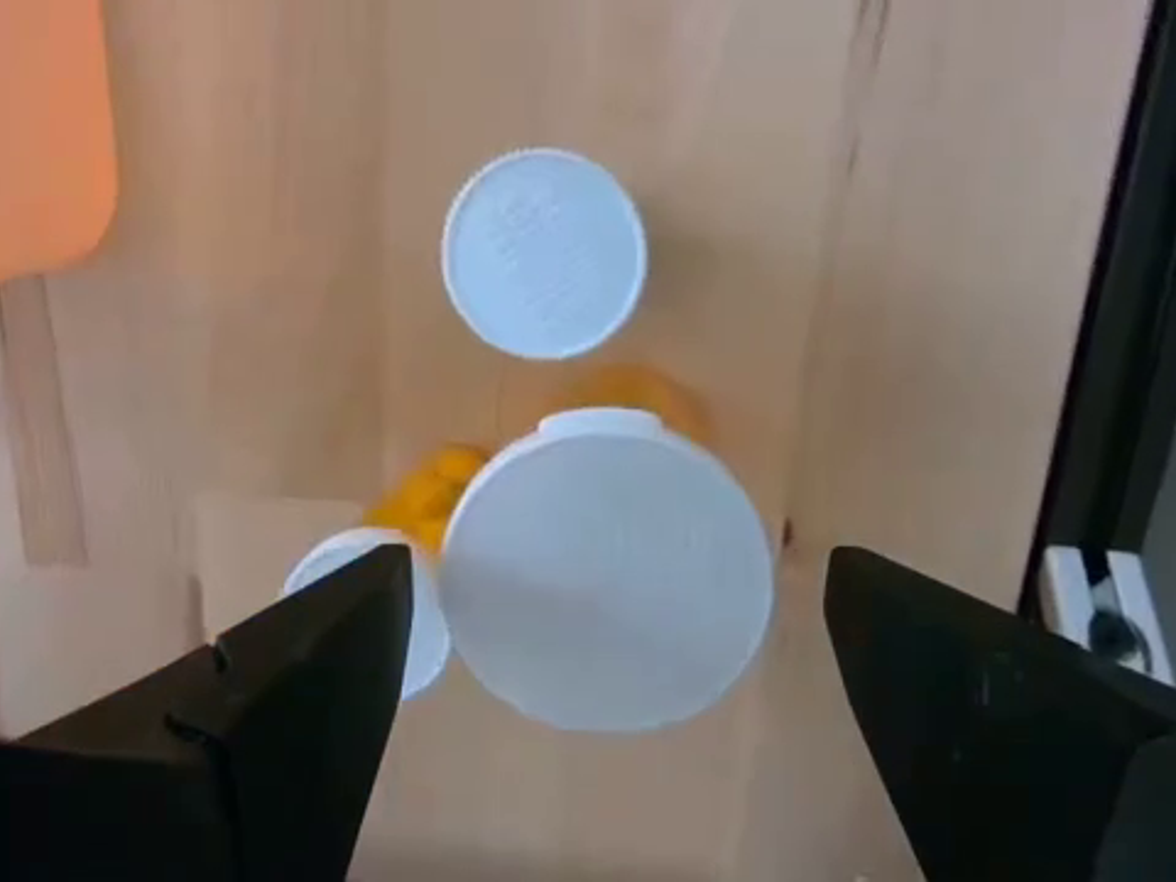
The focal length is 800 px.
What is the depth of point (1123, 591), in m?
0.164
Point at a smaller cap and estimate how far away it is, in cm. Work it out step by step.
Position in the image: (545, 251)
Endpoints: (545, 148), (545, 358)
Span in pixels = 358 - 148 = 210 px
Actual span ≈ 2.6 cm
Depth = focal length × actual span / span in pixels = 800 × 2.6 / 210 = 9.9 cm
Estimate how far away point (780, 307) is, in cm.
16.4
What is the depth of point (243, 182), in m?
0.163
